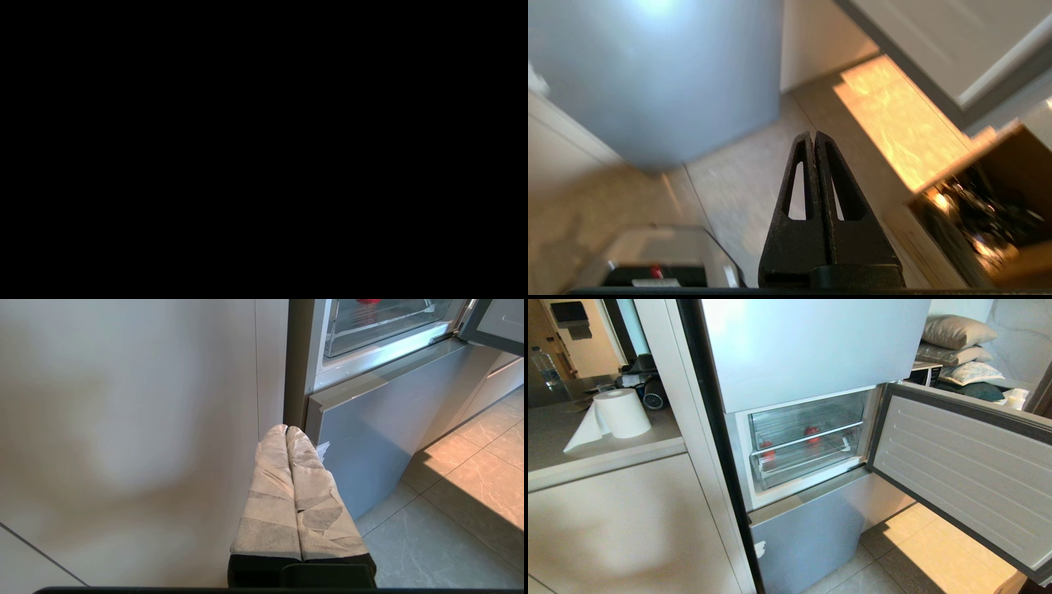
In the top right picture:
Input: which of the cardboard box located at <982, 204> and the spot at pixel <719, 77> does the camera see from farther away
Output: The cardboard box located at <982, 204>
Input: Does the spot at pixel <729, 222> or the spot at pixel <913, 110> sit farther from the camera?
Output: The spot at pixel <913, 110>
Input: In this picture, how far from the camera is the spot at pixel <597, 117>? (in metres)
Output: 0.712 m
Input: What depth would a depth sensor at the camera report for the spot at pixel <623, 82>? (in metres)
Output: 0.665 m
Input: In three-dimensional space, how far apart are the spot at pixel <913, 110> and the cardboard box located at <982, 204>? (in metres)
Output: 0.535 m
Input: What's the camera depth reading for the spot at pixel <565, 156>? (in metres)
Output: 0.883 m
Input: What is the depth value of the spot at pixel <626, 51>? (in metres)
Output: 0.604 m
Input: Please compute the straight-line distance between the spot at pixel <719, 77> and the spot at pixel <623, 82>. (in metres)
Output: 0.262 m
